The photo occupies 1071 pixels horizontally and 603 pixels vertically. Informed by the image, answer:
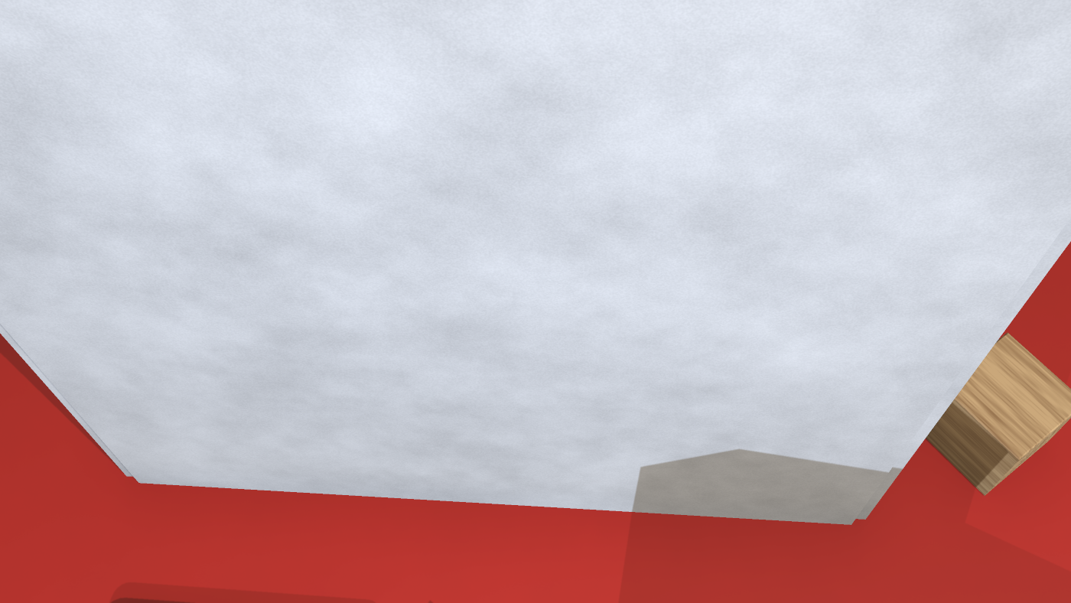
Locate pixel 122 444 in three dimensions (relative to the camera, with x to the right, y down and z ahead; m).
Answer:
(-0.210, 0.072, 0.566)

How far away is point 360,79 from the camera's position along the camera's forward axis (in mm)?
314

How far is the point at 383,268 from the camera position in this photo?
1.318 ft

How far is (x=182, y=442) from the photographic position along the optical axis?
1.834 ft

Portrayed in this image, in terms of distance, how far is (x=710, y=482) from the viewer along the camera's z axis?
1.835 ft

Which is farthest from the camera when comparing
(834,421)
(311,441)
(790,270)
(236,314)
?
(311,441)

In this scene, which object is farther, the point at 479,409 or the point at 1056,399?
the point at 1056,399

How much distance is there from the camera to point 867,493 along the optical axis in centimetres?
55.9

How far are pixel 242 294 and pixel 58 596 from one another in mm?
262

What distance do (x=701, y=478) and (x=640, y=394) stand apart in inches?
3.92

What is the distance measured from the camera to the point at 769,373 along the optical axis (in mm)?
452

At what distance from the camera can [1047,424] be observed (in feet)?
1.872

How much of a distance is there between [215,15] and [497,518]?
368 millimetres

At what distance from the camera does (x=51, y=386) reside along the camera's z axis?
51.8cm

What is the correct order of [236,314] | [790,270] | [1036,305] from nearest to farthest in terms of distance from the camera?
[790,270] → [236,314] → [1036,305]

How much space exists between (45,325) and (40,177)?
0.112 meters

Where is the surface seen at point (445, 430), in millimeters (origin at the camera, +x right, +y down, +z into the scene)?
(-42, 61, 524)

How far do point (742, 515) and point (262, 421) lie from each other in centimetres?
25.7

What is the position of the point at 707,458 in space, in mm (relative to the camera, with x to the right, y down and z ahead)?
(82, 75, 533)

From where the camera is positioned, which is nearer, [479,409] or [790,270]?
[790,270]

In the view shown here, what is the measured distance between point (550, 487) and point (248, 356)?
0.185 m

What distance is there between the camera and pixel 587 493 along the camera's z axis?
58.4 centimetres
